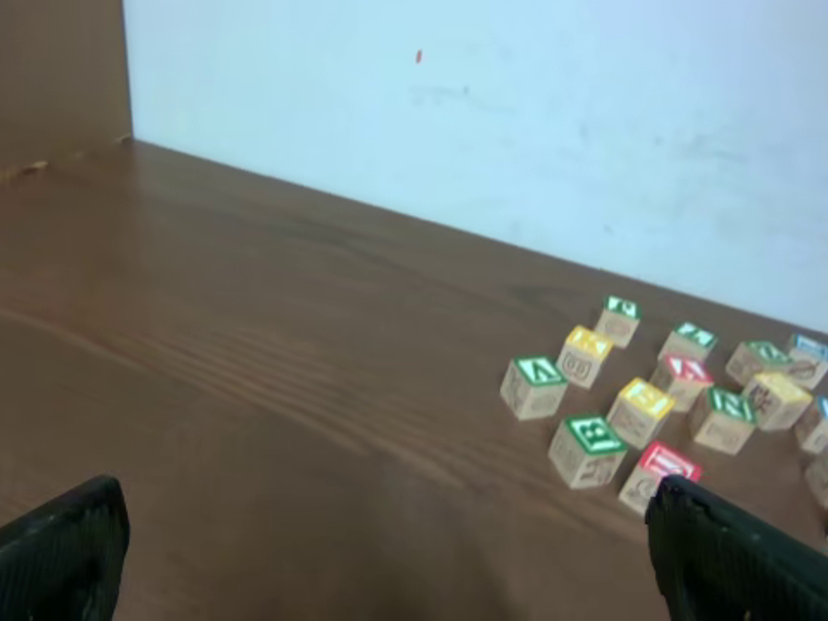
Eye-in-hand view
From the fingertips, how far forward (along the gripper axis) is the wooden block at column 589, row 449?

It's 7.3 inches.

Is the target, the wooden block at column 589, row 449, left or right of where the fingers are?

Right, I think.

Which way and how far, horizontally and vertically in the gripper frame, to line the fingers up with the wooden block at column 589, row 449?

The gripper should go 4.7 inches right and 5.6 inches down.

